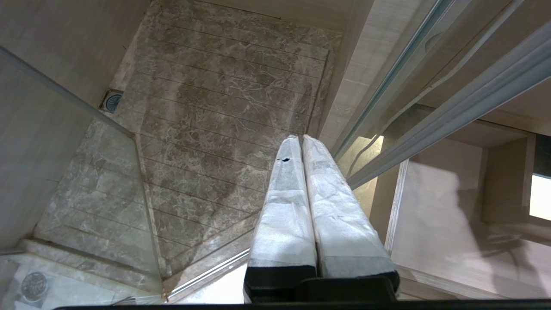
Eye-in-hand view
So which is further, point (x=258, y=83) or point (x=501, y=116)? Probably point (x=258, y=83).
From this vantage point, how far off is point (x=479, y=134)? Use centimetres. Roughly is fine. Its depth is about 68 centimetres.
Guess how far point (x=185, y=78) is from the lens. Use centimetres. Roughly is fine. Looks like 103 centimetres.
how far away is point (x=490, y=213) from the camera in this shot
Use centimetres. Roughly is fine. Somewhere near 66 centimetres.
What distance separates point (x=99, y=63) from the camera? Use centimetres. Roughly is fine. About 96 centimetres from the camera.
